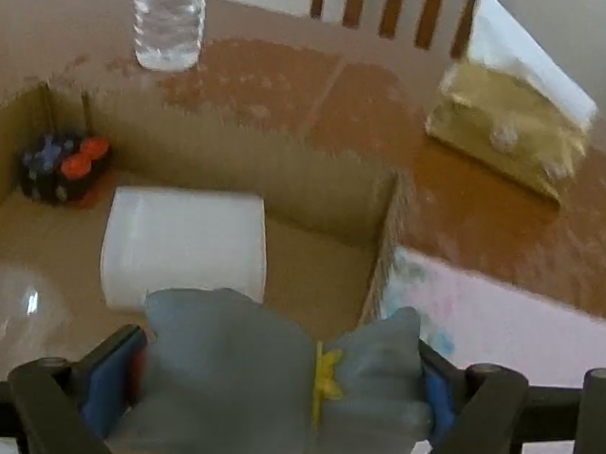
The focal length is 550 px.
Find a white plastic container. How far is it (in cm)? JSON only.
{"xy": [165, 237], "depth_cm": 27.1}
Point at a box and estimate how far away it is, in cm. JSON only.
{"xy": [331, 208], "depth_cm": 32.7}
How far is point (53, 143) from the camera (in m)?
0.333
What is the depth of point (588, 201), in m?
0.406
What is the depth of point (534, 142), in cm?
38.2
